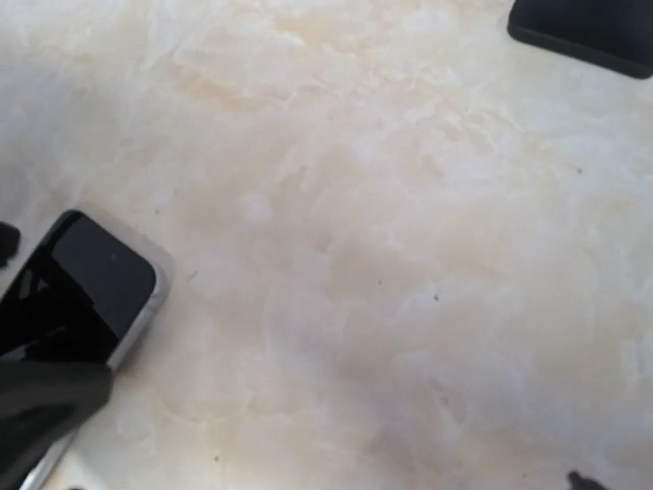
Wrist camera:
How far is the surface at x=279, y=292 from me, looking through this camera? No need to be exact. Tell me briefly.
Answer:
Looks like 8 in.
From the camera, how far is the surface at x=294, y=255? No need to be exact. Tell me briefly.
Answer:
Estimated at 8 in.
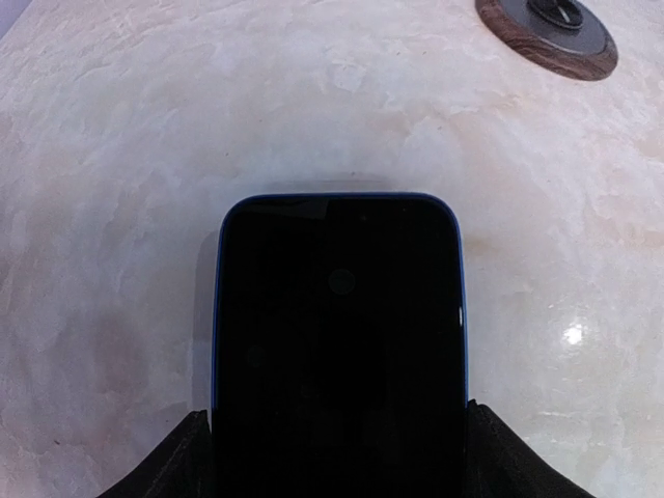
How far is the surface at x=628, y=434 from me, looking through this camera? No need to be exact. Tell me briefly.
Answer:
Looks like 4 in.
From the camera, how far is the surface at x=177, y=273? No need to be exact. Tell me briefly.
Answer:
Estimated at 5 in.
